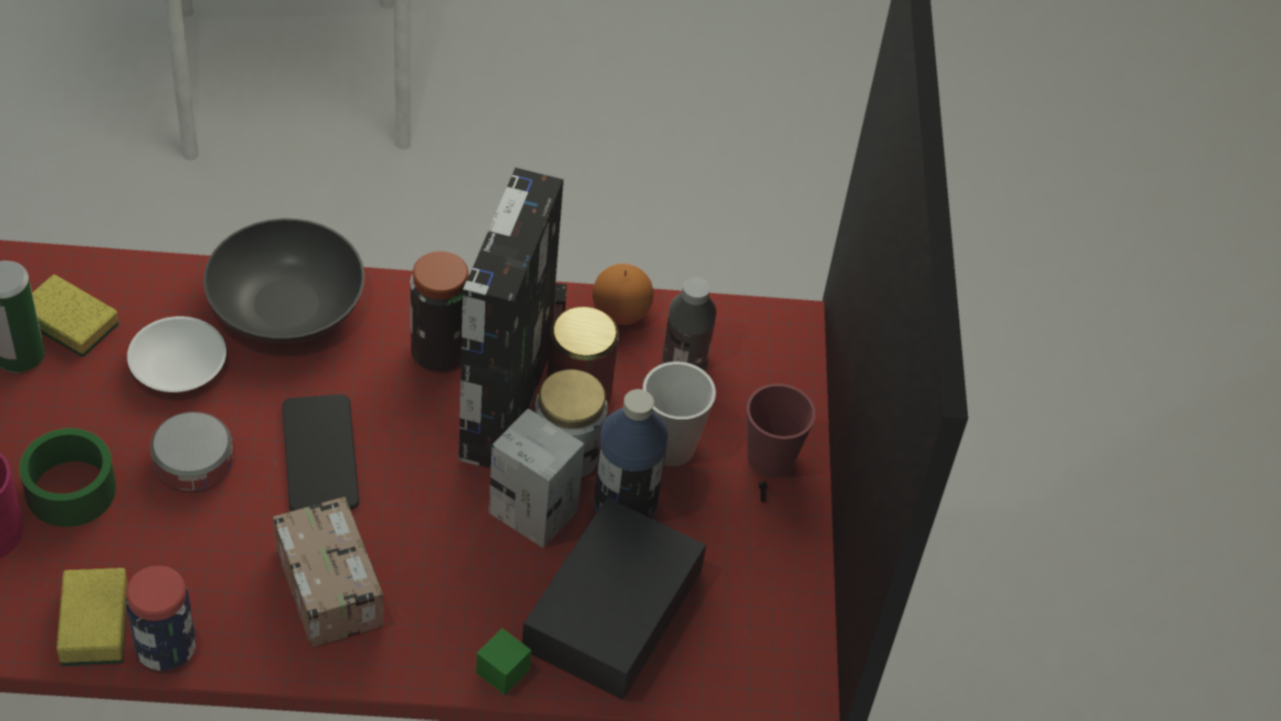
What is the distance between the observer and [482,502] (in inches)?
88.86

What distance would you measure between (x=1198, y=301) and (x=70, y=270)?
212.0cm

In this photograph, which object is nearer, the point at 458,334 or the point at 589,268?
the point at 458,334

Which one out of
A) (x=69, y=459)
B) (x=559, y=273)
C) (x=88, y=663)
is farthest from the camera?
(x=559, y=273)

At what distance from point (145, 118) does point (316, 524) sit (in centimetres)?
186.6

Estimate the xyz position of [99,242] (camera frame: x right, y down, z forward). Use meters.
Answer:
(-0.931, -0.202, 3.624)

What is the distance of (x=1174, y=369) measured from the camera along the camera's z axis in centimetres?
364.5

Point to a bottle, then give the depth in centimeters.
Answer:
(690,325), 232.0 centimeters

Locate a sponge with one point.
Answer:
[92,617]

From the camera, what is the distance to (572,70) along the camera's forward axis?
399.0cm

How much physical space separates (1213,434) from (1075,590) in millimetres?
432

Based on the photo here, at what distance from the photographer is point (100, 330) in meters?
2.338

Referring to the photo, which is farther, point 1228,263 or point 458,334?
point 1228,263

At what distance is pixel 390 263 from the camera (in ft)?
11.975

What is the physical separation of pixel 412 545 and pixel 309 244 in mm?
419

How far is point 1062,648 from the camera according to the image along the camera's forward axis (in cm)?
326.7

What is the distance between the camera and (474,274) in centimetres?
208.1

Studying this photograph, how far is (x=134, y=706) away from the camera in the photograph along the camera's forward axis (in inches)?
120.93

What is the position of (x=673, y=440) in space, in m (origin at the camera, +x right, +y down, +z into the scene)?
(0.036, 0.086, 2.261)
